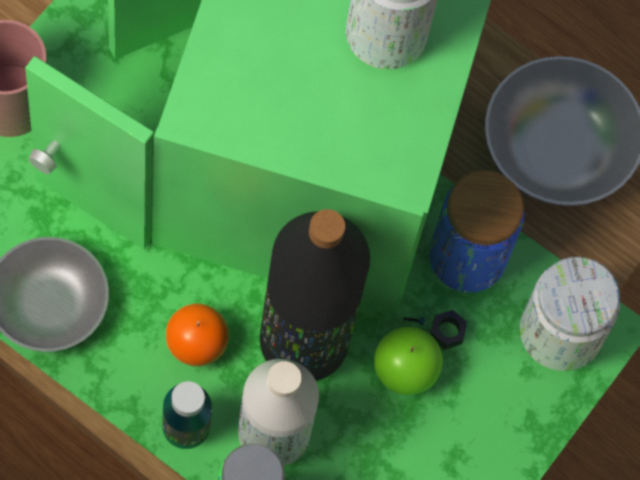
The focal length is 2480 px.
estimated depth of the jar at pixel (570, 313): 2.33m
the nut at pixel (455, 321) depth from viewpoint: 2.43m
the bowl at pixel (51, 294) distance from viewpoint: 2.42m
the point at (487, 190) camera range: 2.34m
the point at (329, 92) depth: 2.22m
